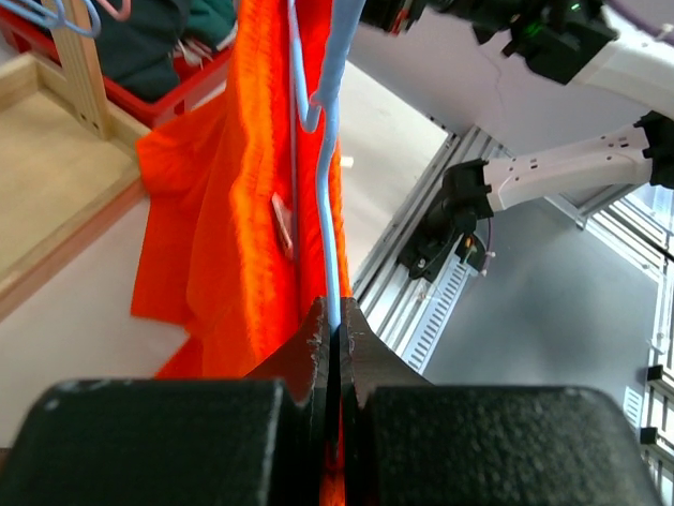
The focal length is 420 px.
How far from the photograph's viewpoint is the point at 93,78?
501mm

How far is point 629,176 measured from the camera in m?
0.506

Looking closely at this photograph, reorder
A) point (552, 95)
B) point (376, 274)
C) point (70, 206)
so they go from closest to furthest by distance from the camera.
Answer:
point (70, 206)
point (376, 274)
point (552, 95)

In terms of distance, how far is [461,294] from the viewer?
67.7 centimetres

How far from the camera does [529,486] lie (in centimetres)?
2.8

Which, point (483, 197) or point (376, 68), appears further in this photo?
point (376, 68)

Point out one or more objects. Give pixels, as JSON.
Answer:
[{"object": "light-blue hanger", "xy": [328, 232]}]

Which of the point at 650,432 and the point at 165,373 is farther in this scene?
the point at 650,432

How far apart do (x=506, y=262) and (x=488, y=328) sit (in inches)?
5.60

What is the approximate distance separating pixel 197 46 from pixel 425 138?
44.6 cm

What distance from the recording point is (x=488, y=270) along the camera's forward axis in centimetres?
71.6

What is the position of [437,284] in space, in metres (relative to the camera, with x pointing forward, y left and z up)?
(0.671, -0.162, -0.051)

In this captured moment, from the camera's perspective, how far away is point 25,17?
1.844 ft

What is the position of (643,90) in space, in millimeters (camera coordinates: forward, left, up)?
(406, -304, 161)

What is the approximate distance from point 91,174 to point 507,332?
0.665 m

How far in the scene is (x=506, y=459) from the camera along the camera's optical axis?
0.029 meters

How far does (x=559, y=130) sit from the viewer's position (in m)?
0.796

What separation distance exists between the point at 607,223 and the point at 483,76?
1.342 ft
